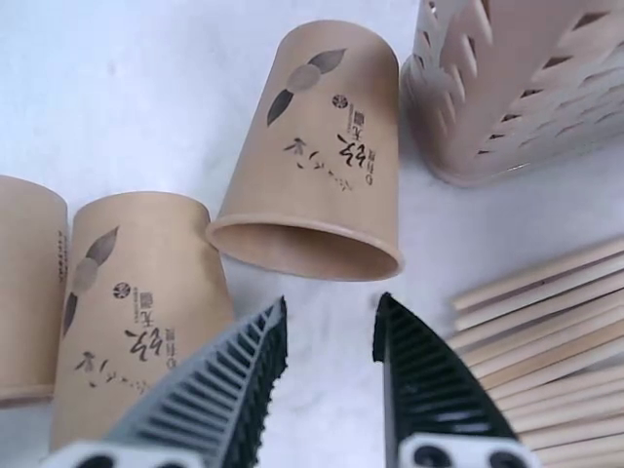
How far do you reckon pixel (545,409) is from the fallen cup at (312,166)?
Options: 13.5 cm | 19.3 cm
13.5 cm
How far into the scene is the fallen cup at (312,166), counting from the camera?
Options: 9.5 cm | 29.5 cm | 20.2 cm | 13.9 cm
13.9 cm
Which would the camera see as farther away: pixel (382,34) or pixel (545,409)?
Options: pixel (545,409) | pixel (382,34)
pixel (382,34)
